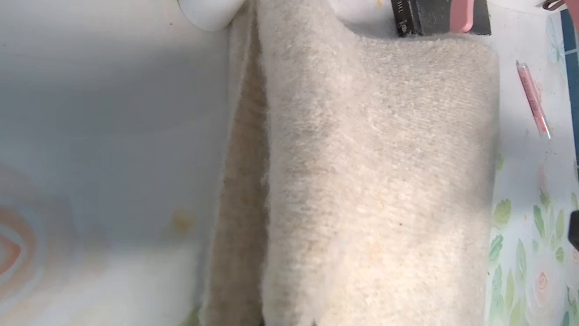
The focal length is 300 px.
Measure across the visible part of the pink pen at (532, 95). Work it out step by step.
Physical size ≈ 12.4 cm
Edge pixels: (521, 62), (546, 136)
Size in pixels = √((546 - 521)² + (136 - 62)²) = 78 px
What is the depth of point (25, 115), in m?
0.130
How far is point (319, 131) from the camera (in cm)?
9.8
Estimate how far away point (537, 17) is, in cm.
49.1
